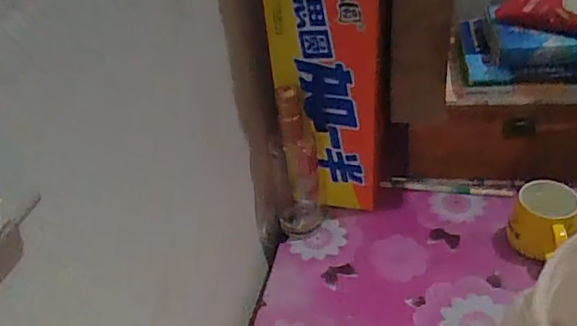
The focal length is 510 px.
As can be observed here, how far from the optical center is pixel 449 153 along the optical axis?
0.950 meters

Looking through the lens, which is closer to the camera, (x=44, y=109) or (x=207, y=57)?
(x=207, y=57)

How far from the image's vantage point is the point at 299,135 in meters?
0.776

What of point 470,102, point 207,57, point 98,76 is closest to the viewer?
point 207,57

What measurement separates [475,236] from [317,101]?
1.133ft

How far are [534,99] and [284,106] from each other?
0.438 meters

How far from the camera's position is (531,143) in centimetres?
92.0

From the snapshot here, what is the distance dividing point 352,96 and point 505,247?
13.33 inches

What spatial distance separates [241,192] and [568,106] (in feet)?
1.852

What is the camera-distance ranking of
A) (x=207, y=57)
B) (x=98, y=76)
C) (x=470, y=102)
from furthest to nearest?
(x=470, y=102), (x=98, y=76), (x=207, y=57)

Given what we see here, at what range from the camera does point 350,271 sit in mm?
803

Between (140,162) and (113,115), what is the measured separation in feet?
0.275

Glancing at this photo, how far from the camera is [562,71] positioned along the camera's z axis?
84.3 cm

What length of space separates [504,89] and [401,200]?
26.2 cm

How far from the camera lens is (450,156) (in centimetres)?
95.9

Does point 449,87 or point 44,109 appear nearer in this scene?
point 44,109

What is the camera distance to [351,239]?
848 millimetres

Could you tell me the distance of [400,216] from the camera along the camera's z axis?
894mm

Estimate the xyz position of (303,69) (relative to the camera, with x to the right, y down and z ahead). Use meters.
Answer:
(0.022, -0.138, 0.759)

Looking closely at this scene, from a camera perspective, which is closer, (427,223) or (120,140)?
(120,140)

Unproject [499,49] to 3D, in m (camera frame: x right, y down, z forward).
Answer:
(0.361, -0.193, 0.874)

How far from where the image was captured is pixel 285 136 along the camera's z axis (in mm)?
772

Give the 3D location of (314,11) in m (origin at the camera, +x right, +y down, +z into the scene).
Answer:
(0.034, -0.197, 0.670)
